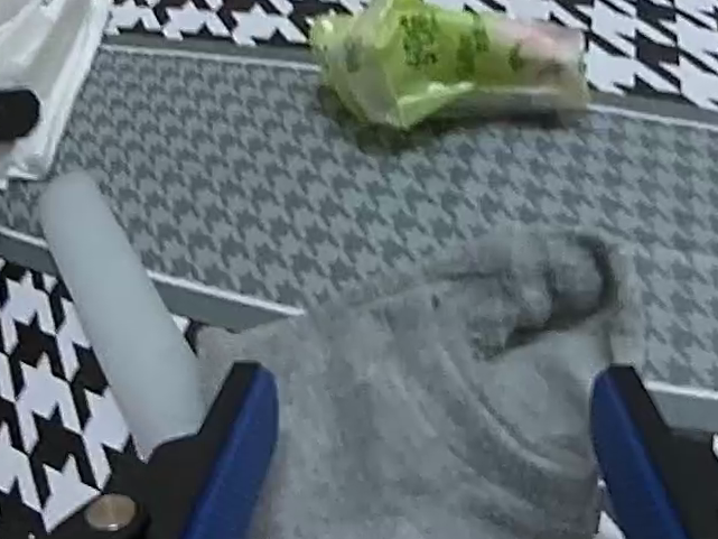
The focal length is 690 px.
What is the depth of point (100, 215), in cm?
18.7
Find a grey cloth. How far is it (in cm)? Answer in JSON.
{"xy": [434, 476], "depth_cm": 12.3}
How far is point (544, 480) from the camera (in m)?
0.118
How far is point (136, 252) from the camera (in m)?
0.189
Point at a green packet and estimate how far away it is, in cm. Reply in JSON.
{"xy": [403, 62], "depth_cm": 20.2}
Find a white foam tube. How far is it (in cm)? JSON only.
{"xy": [148, 360], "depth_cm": 15.1}
